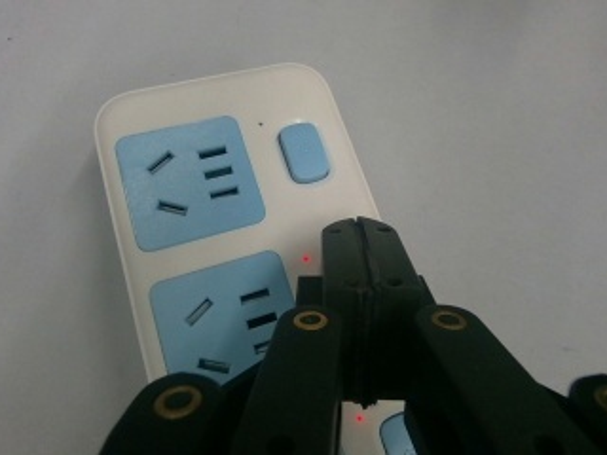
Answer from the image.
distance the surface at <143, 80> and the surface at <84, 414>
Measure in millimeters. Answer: Around 114 millimeters.
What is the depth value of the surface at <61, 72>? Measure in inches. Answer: 6.0 inches from the camera.
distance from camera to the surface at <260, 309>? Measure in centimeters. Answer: I'd say 10.6 centimeters.
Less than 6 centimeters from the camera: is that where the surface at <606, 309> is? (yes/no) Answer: no
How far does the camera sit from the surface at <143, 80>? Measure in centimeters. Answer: That's 15.5 centimeters.
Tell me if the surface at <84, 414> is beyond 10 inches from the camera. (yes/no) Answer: no
